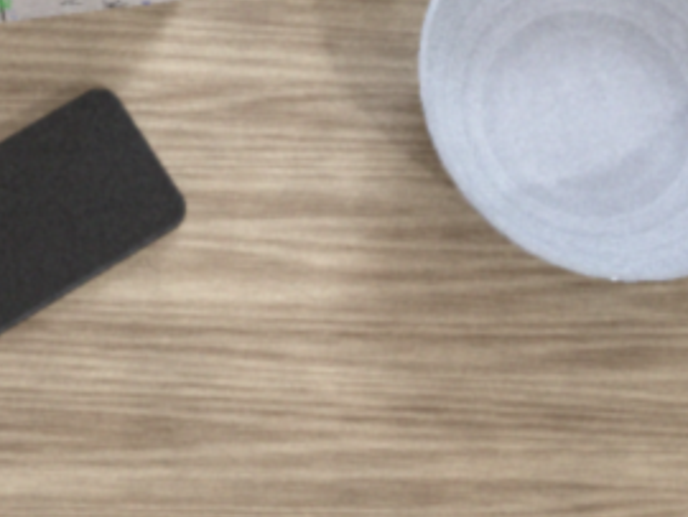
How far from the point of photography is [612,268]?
63.1 centimetres

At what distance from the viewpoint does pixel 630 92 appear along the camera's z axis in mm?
686

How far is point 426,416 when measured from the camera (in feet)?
2.096

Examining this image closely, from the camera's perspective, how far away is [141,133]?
0.639 meters

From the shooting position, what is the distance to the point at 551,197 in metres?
0.666

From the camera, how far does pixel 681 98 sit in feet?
2.257

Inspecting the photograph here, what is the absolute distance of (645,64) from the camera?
2.264 ft
